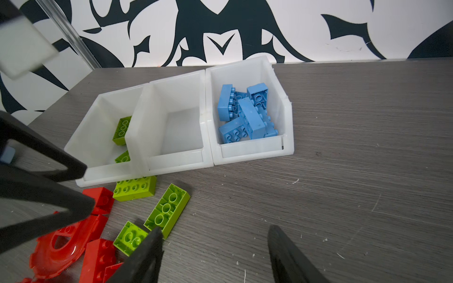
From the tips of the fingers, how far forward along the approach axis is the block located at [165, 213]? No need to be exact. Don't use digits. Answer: Ten centimetres.
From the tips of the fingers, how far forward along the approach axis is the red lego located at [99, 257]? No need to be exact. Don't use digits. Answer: Six centimetres.
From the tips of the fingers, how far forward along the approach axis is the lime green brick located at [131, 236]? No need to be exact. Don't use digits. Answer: Nine centimetres.
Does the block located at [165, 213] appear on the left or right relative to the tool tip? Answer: Left.
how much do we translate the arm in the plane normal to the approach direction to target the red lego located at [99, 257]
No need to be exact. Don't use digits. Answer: Left by fifteen centimetres, then down by thirteen centimetres.
